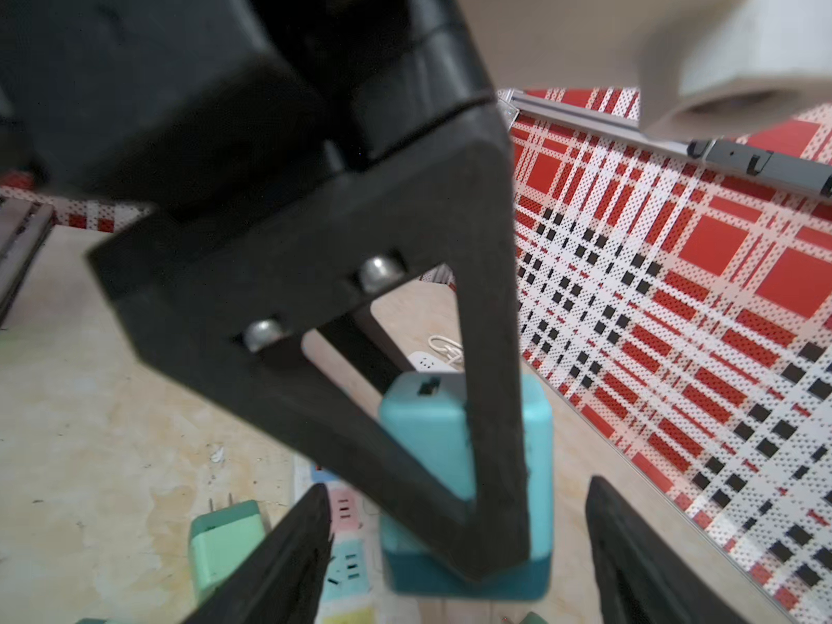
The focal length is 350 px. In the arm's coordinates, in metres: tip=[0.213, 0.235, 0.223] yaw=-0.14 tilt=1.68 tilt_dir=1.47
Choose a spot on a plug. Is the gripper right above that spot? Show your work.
Plug: pixel (424, 432)
Going straight down, the gripper lands at: (450, 503)
Error right in the picture ≈ -0.018 m
Error up in the picture ≈ -0.013 m (measured in the arm's xy plane; from this camera angle, the point appears above the landing spot)
Picture right, in the arm's axes = (cos(yaw), sin(yaw)) = (cos(-0.14), sin(-0.14)) = (0.990, -0.140)
Picture up, in the arm's axes = (-sin(yaw), cos(yaw)) = (0.140, 0.990)
Move = error right * picture right + error up * picture up = -0.018 * (0.990, -0.140) + (-0.013) * (0.140, 0.990) = (-0.020, -0.010) m
New position = tip + move = (0.213, 0.235) + (-0.020, -0.010) = (0.193, 0.225) m
Length of the move = sqrt((-0.020)^2 + (-0.010)^2) = 0.022 m
Lined up (within 0.02 m)? 0.022 >= 0.02, so no
